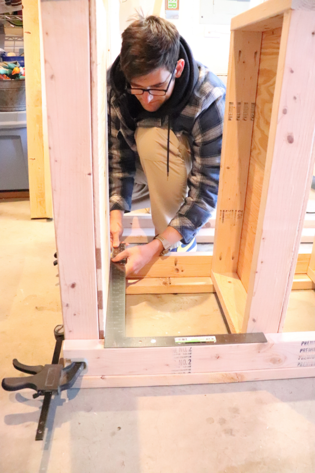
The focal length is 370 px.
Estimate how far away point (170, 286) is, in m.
1.450
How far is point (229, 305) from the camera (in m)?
1.311
